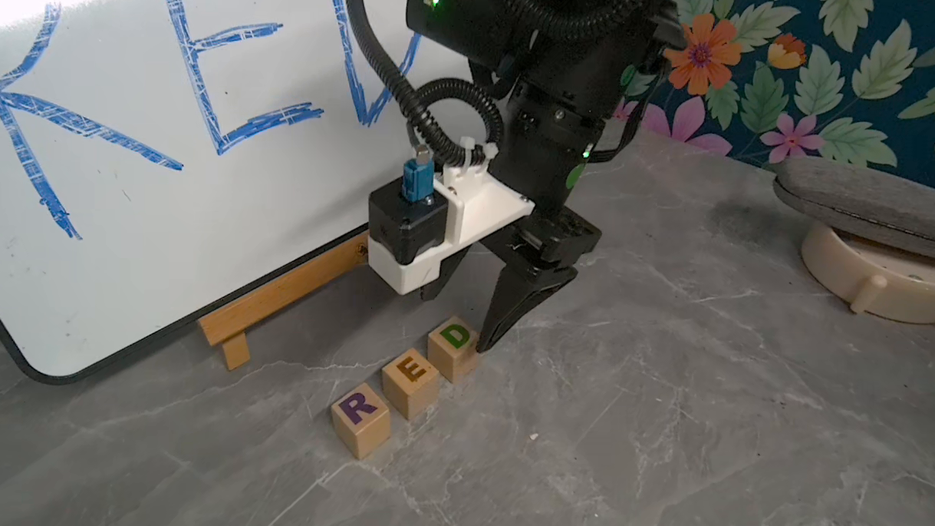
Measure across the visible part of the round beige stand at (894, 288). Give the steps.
Physical size ≈ 5.5 cm
Edges: (889, 317), (902, 251)
Size in pixels = √((902 − 889)² + (317 − 251)²) = 67 px
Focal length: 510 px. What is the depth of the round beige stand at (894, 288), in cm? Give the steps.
Depth = focal length × physical size ÷ size in pixels = 510 × 5.5 ÷ 67 = 41.9 cm
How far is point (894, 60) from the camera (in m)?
0.529
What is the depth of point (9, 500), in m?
0.333
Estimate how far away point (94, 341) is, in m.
0.337
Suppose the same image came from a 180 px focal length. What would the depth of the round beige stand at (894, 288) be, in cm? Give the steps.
Depth = focal length × physical size ÷ size in pixels = 180 × 5.5 ÷ 67 = 14.8 cm
